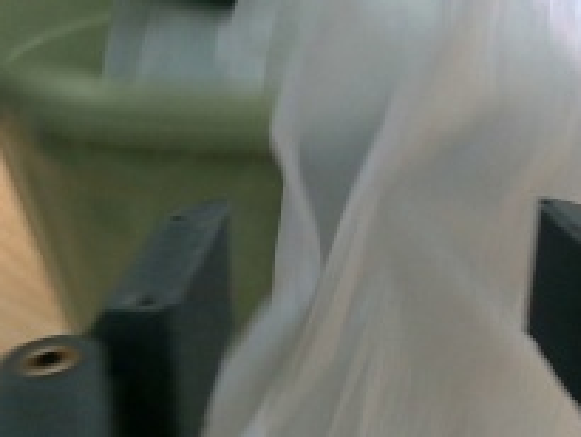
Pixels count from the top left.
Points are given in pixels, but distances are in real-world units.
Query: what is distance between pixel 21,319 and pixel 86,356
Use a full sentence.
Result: A string stretched from pixel 21,319 to pixel 86,356 would measure 0.325 m.
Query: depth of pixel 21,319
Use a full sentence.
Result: From the viewpoint of this photo, pixel 21,319 is 0.363 m away.
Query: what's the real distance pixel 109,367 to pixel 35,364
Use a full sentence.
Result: A straight line from pixel 109,367 to pixel 35,364 would be 0.008 m long.
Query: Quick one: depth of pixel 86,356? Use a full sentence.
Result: The distance between the lens and pixel 86,356 is 0.068 m.
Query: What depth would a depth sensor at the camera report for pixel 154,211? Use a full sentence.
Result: Pixel 154,211 sits 0.155 m from the camera.
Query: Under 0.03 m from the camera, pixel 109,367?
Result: No.
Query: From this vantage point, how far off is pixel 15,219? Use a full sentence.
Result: The scene depth at pixel 15,219 is 0.450 m.
